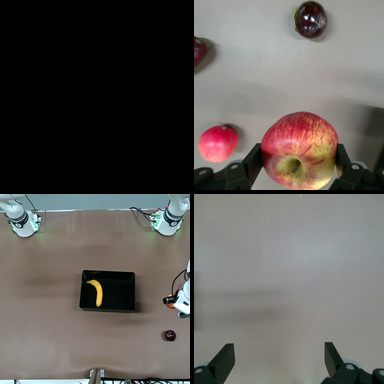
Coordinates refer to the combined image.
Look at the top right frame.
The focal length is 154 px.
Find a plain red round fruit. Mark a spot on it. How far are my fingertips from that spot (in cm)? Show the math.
Where the fingertips would meet: at (299, 154), depth ≈ 16.4 cm
Plain red round fruit: at (217, 143), depth ≈ 32.2 cm
Ahead = object depth − fingertip depth = 32.2 − 16.4 = 15.8 cm
Right of the fingertips ≈ -18.2 cm
Down from the fingertips ≈ 3.7 cm
Distance = √(ahead² + right² + down²) = √(15.8² + (-18.2)² + 3.7²) = 24.4 cm
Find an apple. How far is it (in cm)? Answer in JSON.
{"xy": [299, 149], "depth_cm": 12.1}
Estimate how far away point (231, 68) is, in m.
0.344
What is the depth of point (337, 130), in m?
0.353
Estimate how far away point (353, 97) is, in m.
0.331
